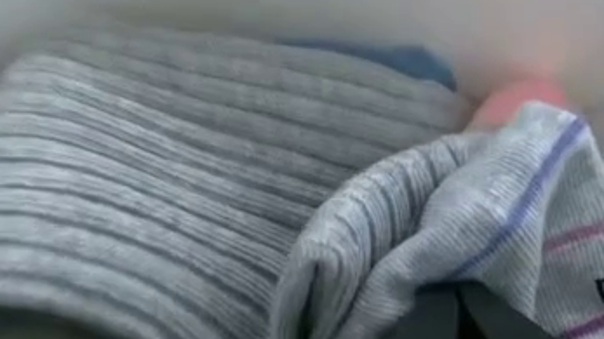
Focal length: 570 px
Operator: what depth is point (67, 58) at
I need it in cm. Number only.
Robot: 14.6
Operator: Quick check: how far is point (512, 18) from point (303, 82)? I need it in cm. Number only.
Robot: 5.3
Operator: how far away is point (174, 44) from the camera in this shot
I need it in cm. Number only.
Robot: 14.6
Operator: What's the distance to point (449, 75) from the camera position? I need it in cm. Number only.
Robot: 14.6
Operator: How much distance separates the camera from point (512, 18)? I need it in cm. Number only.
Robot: 13.0
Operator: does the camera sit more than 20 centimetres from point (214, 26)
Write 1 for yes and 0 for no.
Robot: 0
